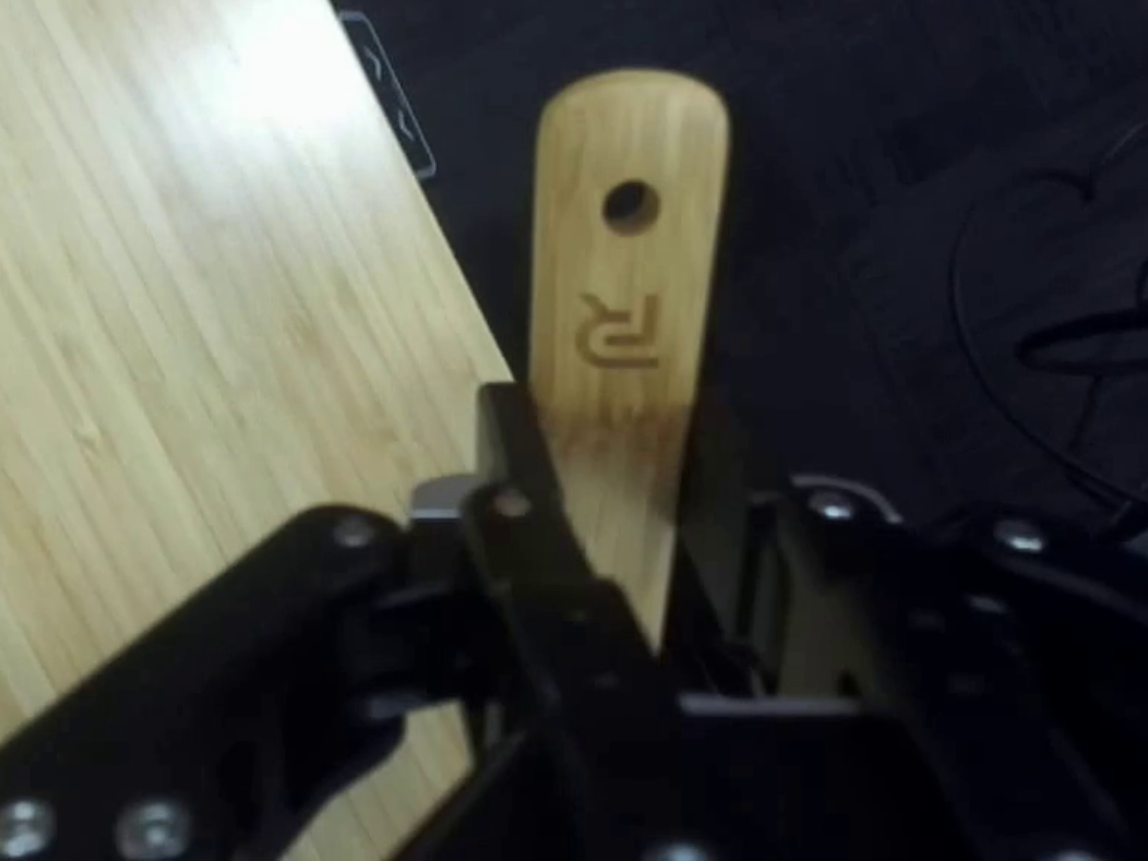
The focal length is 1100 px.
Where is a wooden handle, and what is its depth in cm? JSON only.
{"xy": [634, 131], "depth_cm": 15.1}
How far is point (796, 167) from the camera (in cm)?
119.3
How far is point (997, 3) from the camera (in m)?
1.218
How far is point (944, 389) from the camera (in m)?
1.218
